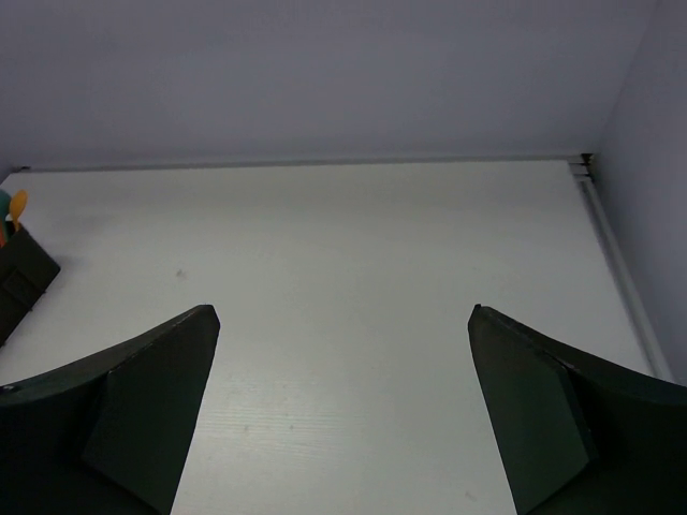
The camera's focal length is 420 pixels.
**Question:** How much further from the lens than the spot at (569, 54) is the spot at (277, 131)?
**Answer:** ~6.4 inches

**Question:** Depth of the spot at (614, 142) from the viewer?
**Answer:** ~25.8 inches

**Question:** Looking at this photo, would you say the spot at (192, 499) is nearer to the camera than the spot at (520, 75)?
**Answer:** yes

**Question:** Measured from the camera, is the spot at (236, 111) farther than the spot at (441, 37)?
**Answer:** yes

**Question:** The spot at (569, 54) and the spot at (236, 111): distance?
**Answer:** ~21.4 inches

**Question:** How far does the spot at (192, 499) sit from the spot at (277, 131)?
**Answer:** ~23.3 inches

